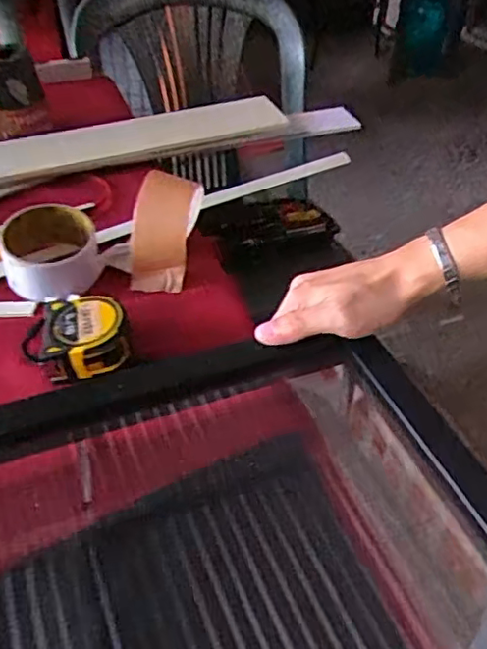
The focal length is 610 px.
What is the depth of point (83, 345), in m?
0.474
